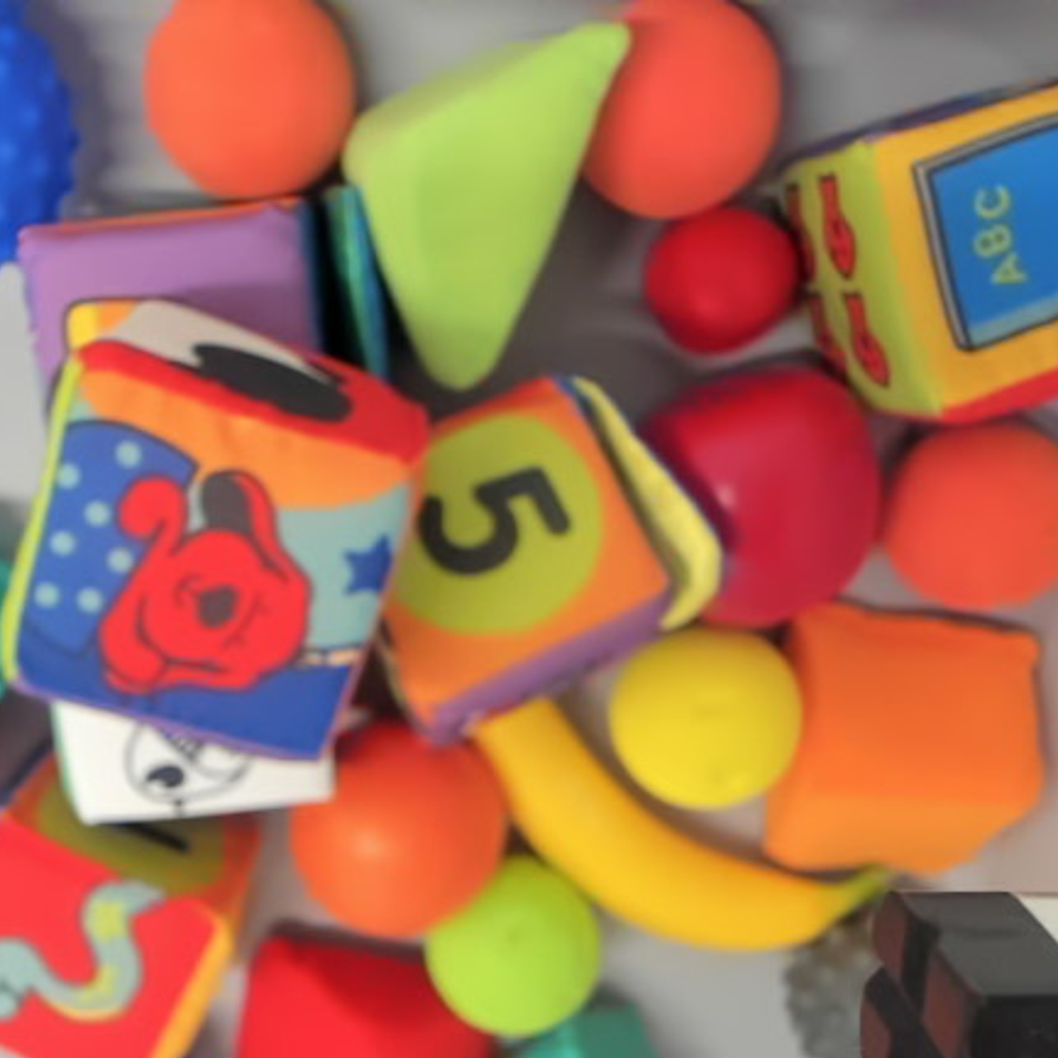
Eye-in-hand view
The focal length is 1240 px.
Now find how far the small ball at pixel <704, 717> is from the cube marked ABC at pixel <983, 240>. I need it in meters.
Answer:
0.158 m
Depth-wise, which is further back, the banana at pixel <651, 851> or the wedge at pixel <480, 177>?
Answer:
the banana
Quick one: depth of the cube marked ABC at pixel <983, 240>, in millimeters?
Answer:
345 mm
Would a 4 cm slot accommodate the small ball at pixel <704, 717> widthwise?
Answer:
no
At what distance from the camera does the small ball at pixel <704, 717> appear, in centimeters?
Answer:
39.1 cm
